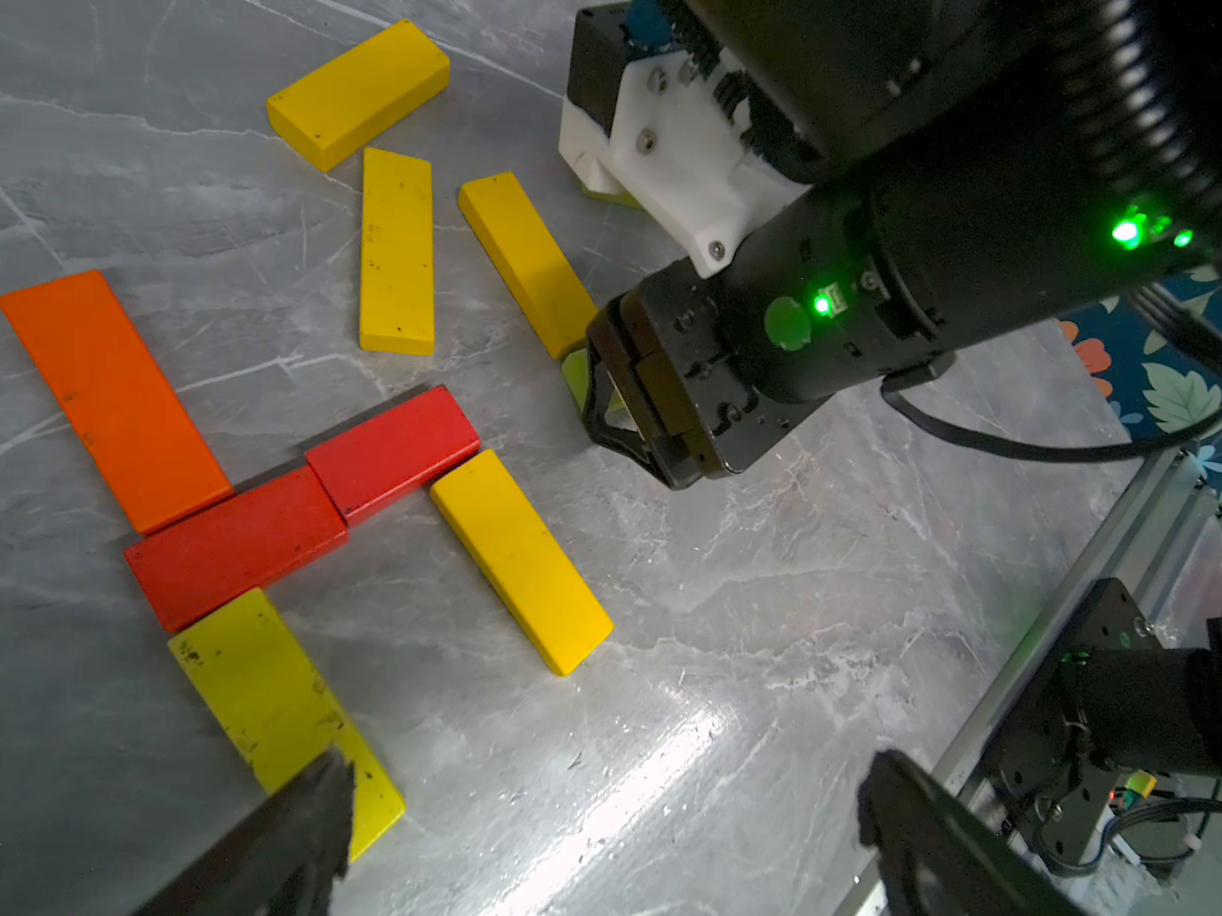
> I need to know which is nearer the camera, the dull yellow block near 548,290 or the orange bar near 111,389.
The orange bar.
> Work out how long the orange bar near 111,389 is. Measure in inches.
3.6 inches.
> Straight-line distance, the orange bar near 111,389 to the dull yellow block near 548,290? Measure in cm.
17.0 centimetres.
